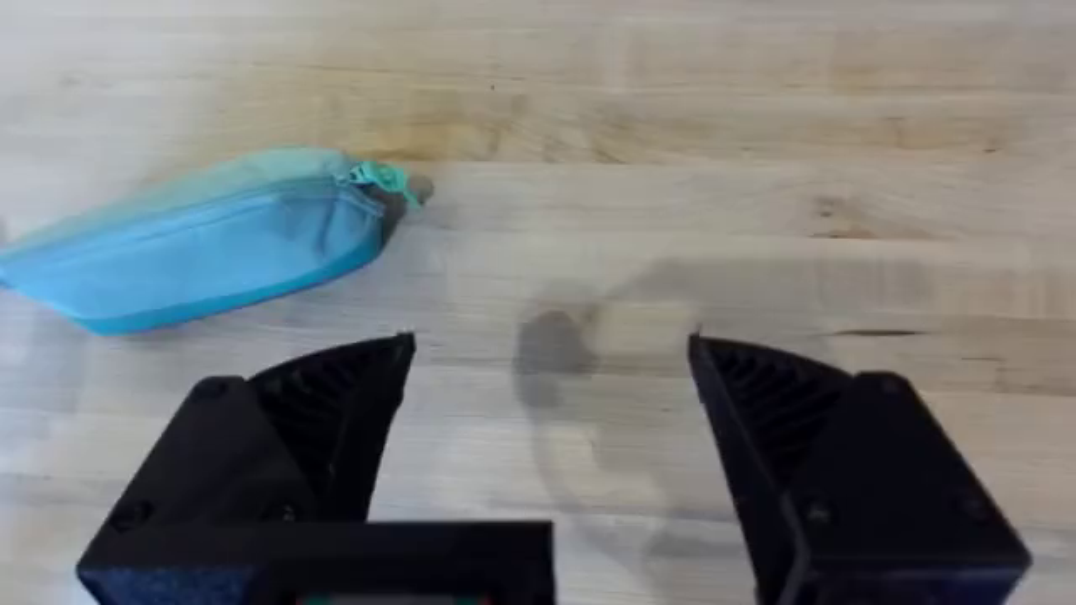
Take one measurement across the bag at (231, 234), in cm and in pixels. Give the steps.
Actual size: about 24.0 cm
Opposite edges: (27, 296), (408, 181)
Size in the image = sqrt((408 - 27)^2 + (296 - 181)^2) = 398 px
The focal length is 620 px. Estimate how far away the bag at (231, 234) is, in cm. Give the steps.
Distance = focal length * actual size / size in the image = 620 * 24.0 / 398 = 37.4 cm
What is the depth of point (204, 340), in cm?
42.7
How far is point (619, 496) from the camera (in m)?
0.391
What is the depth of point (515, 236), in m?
0.407
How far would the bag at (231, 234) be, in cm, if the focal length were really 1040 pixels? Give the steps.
Distance = focal length * actual size / size in the image = 1040 * 24.0 / 398 = 62.7 cm
